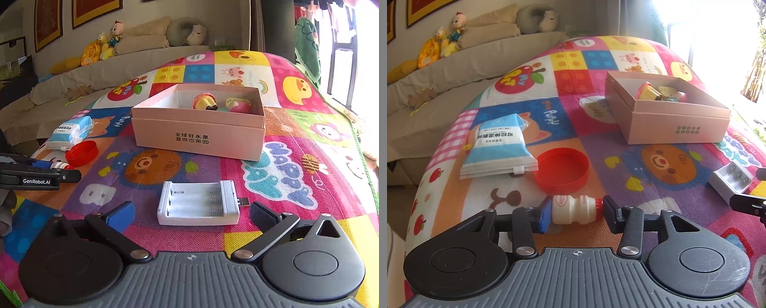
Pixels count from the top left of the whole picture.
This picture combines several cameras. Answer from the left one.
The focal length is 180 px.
[request] distance camera the pink box at (199, 138)
(Unit: mm) Leave out the unit.
[reply] 241
[request] What is the longest measurement of the battery charger at (198, 203) in mm? Leave out the unit.
[reply] 75
[request] If I drew a straight line from the battery charger at (198, 203) to the pink box at (199, 138), how long would it be in mm? Leave out the unit.
[reply] 103
